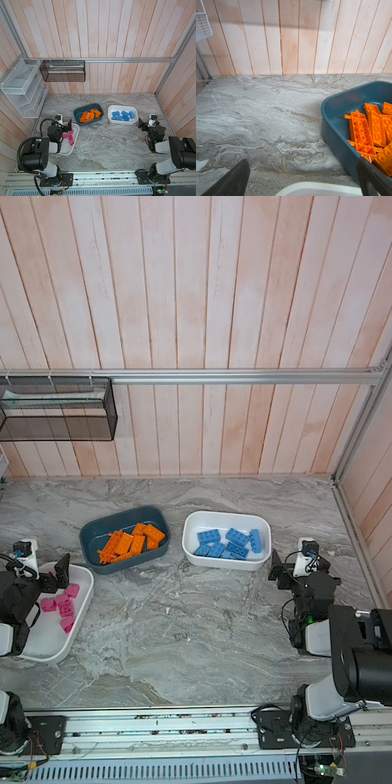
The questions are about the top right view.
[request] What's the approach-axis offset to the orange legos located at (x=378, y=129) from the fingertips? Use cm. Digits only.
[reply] 11.7
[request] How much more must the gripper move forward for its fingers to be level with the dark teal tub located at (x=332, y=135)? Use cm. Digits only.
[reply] 7.4
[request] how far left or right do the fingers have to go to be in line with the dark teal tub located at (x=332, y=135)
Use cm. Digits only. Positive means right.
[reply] 5.1
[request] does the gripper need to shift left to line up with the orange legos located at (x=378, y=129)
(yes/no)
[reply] No
